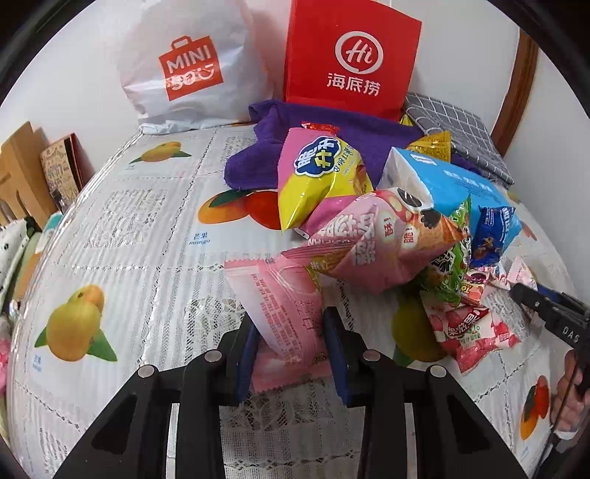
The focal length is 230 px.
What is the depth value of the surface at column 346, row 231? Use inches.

4.0 inches

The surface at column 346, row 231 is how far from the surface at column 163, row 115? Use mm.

360 millimeters

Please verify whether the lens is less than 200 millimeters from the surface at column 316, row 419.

Yep

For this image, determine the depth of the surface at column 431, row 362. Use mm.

111 millimeters

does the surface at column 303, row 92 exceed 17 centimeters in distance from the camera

Yep

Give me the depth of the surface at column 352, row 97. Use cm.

31.6 centimeters

